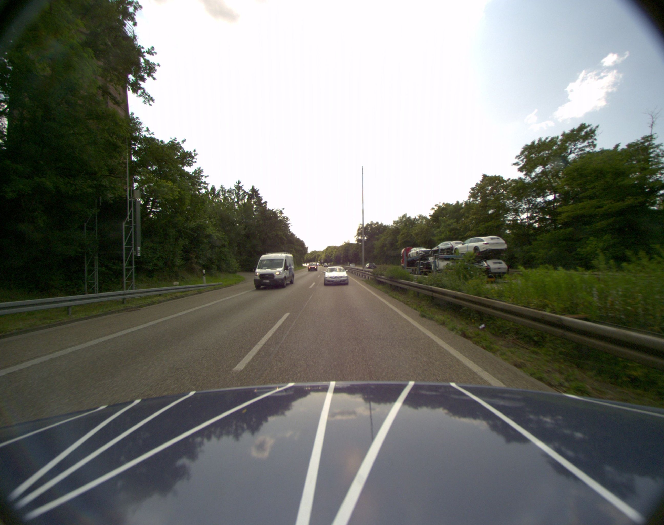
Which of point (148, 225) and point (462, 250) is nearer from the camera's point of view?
point (148, 225)

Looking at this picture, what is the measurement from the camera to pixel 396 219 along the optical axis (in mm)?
71723

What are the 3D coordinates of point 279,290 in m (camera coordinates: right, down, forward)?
(-3.53, 1.64, 15.38)

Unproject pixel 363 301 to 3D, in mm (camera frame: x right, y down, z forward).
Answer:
(1297, 1548, 10002)

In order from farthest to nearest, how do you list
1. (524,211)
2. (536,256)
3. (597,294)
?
1. (524,211)
2. (536,256)
3. (597,294)

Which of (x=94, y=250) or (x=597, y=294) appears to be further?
(x=94, y=250)

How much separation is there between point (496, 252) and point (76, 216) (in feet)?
81.8

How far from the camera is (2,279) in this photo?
8.76 metres

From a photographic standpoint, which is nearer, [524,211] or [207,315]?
[207,315]

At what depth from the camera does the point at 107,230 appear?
1147 cm

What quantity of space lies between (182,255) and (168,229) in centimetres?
214

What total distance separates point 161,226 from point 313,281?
40.6 feet

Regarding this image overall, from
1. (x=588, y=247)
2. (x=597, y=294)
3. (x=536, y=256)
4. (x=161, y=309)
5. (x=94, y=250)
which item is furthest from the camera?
(x=536, y=256)

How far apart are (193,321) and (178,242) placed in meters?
15.2

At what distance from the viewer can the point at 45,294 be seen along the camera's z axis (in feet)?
31.3

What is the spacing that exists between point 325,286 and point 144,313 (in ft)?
33.7

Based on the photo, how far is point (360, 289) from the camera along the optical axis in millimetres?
14266

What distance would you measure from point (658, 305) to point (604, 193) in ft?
79.0

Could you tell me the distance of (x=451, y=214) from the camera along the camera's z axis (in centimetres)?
3853

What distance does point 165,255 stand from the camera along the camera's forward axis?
1618 centimetres

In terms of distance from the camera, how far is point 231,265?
25858 millimetres

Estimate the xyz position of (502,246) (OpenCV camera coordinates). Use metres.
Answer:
(11.49, -1.24, 15.85)

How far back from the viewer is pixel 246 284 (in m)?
20.3
